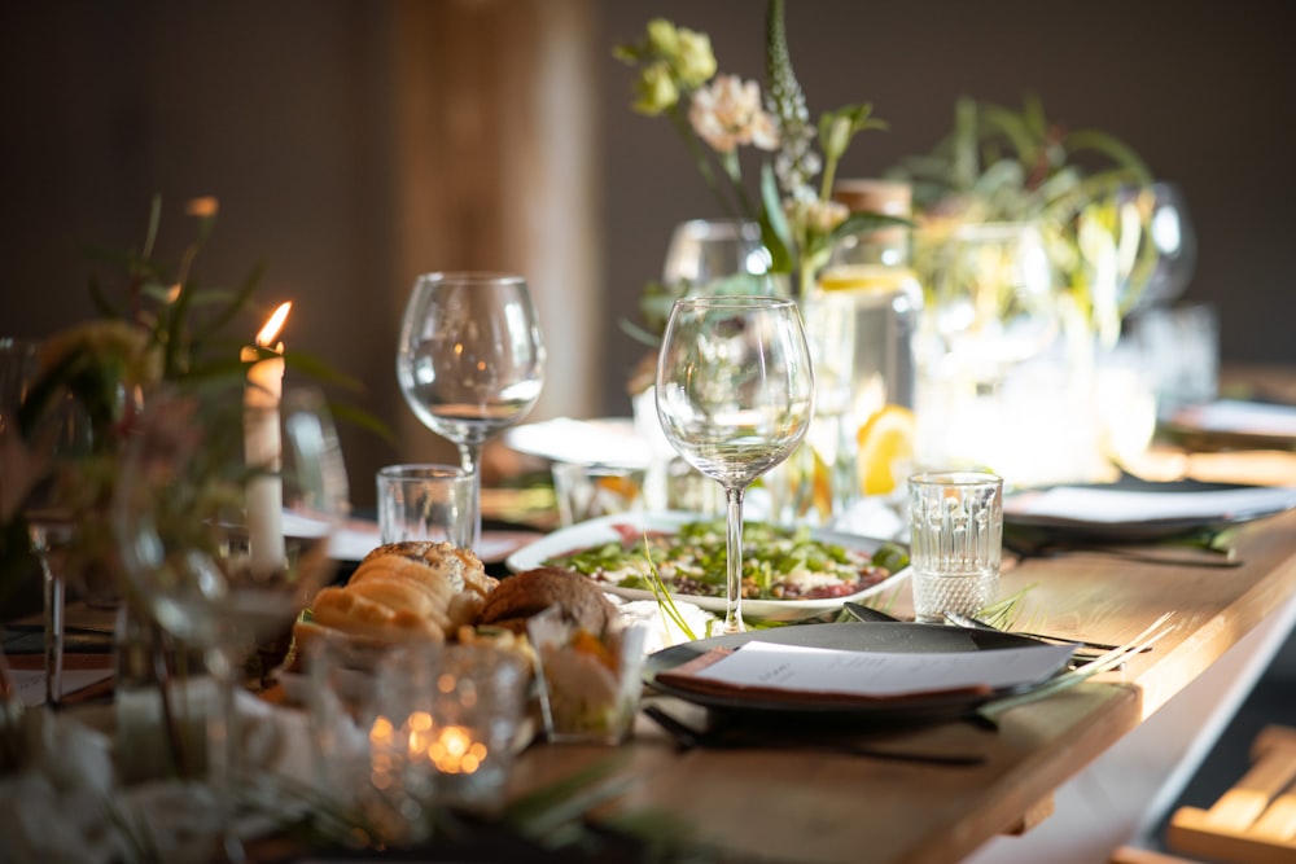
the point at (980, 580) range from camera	1.59 m
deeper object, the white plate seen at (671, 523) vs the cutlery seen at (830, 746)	The white plate
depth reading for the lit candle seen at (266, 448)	1.19 m
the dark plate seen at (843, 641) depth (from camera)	1.44 m
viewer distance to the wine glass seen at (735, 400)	1.45 m
